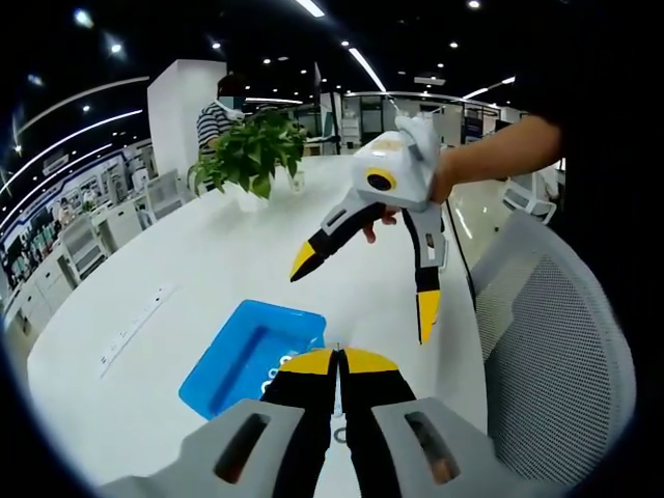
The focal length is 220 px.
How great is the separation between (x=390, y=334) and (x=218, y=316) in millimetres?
275

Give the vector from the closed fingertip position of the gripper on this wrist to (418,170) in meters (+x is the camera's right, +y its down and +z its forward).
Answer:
(0.067, -0.126, 0.055)

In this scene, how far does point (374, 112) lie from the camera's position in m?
5.247

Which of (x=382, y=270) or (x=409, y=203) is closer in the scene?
(x=409, y=203)

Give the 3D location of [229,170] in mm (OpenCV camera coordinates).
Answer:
(-309, -229, 554)

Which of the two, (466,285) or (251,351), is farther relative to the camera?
(466,285)

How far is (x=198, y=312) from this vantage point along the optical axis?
1.063 feet

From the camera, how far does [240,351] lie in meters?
0.253

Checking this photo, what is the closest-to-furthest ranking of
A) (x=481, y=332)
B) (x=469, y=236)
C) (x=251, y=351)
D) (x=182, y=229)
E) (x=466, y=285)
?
1. (x=251, y=351)
2. (x=481, y=332)
3. (x=466, y=285)
4. (x=182, y=229)
5. (x=469, y=236)

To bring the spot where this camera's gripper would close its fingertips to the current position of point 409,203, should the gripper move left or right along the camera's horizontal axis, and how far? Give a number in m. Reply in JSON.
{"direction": "right", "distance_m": 0.066}

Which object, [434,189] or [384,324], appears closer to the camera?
[434,189]

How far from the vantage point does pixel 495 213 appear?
2.455m

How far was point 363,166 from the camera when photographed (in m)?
0.176

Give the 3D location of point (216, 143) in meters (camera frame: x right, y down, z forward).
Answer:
(-0.396, -0.350, 0.583)

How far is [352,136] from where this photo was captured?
576.8 cm

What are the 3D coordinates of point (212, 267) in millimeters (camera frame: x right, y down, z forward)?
(-283, 40, 442)

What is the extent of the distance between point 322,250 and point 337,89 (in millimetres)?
6334

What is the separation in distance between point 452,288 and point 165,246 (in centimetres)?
79.3

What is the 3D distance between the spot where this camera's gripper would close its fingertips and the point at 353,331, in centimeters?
18.3

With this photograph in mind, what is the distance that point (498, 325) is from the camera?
26.0 cm

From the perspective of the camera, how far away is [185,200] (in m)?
2.147

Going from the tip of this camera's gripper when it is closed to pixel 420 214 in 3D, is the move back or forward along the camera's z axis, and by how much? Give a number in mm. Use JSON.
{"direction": "forward", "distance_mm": 88}

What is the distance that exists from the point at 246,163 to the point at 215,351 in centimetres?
52.2

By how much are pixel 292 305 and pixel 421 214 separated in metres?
0.241

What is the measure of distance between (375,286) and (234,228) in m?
0.462

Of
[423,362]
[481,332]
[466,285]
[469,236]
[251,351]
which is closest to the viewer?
[423,362]

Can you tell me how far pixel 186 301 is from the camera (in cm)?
34.7
